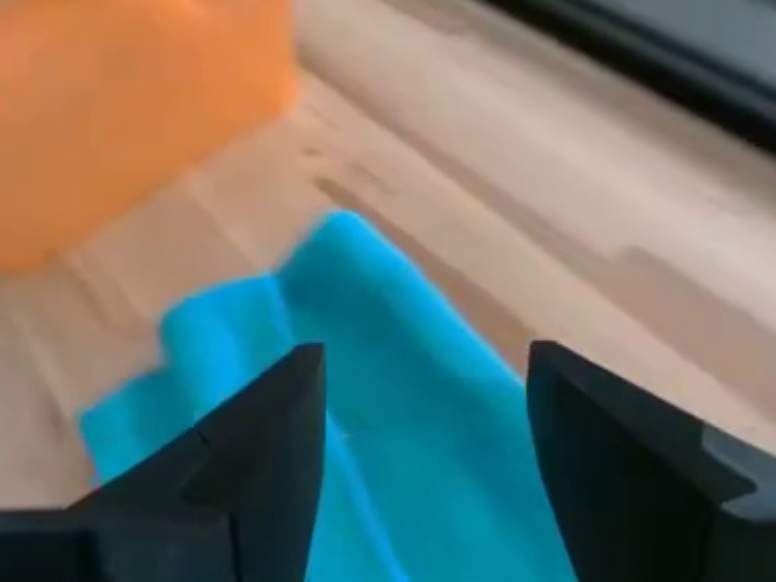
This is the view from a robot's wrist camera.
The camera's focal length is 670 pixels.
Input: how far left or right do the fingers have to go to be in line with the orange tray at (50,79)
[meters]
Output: left by 0.193 meters
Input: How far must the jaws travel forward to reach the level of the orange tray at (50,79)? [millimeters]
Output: about 290 millimeters
